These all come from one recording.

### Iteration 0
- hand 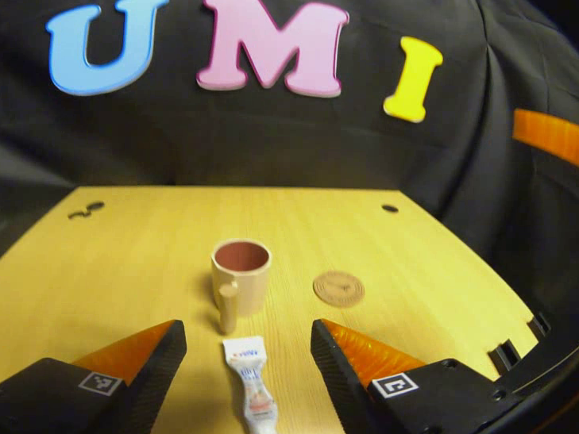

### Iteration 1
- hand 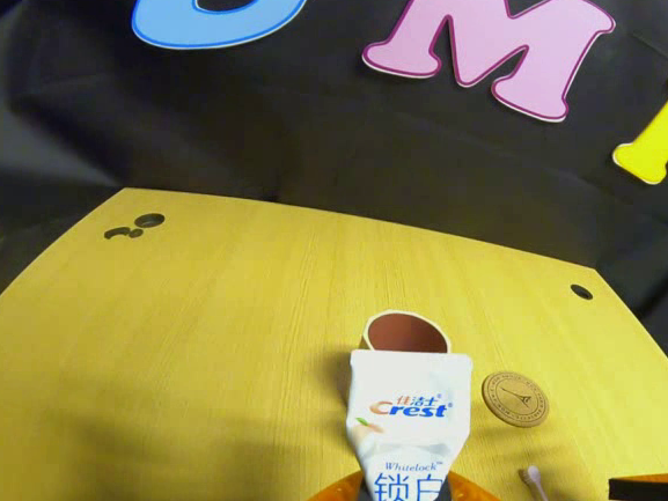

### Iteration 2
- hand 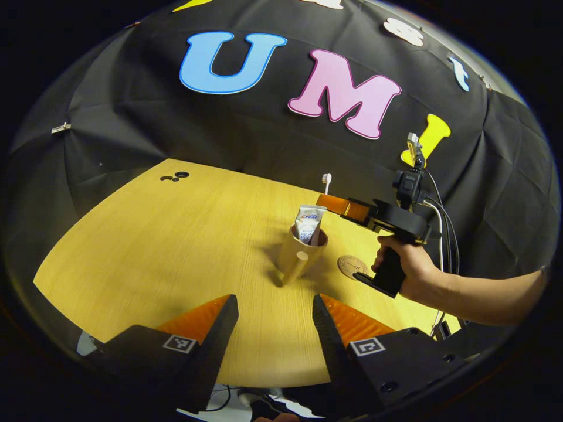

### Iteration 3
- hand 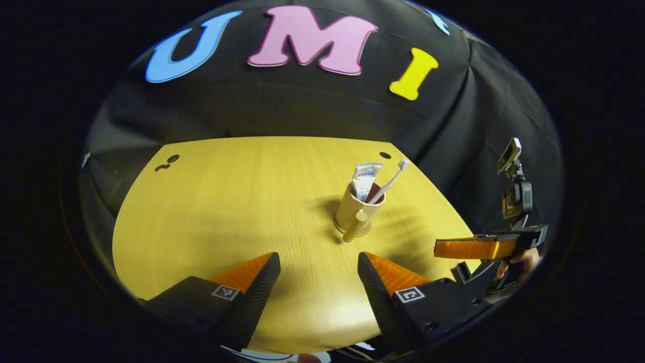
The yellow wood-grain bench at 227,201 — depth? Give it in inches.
About 13.2 inches.
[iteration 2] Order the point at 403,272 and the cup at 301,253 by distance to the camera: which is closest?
The point at 403,272.
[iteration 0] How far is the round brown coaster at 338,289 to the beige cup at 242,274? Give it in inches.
About 7.8 inches.
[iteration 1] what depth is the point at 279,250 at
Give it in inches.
About 22.6 inches.
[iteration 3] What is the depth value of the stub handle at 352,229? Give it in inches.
About 10.3 inches.
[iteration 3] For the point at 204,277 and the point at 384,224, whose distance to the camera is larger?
The point at 384,224.
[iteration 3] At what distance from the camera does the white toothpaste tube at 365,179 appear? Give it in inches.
About 11.0 inches.
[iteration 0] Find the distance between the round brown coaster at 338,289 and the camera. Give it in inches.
About 16.2 inches.
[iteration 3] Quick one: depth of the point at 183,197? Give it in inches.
About 11.9 inches.
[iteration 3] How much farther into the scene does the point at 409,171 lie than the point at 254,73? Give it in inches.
About 11.1 inches.
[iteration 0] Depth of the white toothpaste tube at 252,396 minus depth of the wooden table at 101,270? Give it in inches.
About -5.4 inches.
